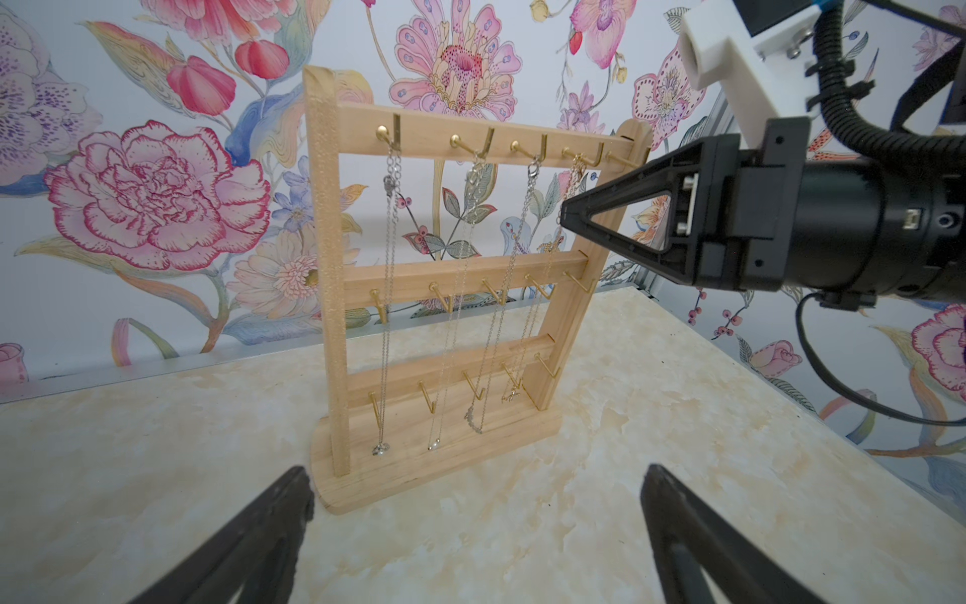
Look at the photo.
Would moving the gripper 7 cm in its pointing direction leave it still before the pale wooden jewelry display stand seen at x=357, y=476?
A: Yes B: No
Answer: A
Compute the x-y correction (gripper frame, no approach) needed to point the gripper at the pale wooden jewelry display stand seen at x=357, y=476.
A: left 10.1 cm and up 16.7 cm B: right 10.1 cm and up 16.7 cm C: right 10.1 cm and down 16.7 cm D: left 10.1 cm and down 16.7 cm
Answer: D
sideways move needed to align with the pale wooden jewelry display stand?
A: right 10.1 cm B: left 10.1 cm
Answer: B
